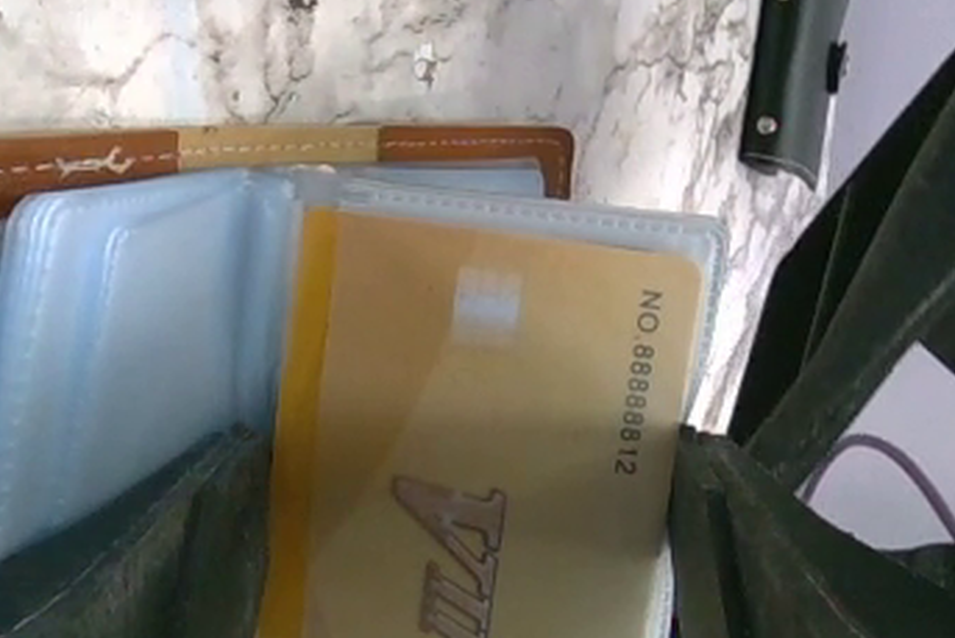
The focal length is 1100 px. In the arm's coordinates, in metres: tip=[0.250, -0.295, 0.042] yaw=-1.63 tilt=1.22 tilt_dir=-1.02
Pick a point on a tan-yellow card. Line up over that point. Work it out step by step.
Tan-yellow card: at (483, 388)
Spot straight below the gripper: (464, 458)
Gap right in the picture ≈ 0.000 m
Gap up in the picture ≈ 0.010 m
Picture right, in the arm's axes = (cos(yaw), sin(yaw)) = (cos(-1.63), sin(-1.63)) = (-0.059, -0.998)
Picture up, in the arm's axes = (-sin(yaw), cos(yaw)) = (0.998, -0.059)
Move = gap right * picture right + gap up * picture up = 0.000 * (-0.059, -0.998) + 0.010 * (0.998, -0.059) = (0.010, -0.001) m
New position = tip + move = (0.250, -0.295) + (0.010, -0.001) = (0.260, -0.296) m
Length of the move = sqrt(0.010^2 + (-0.001)^2) = 0.010 m
Lined up before moving (within 0.02 m)? 0.010 < 0.02, so yes
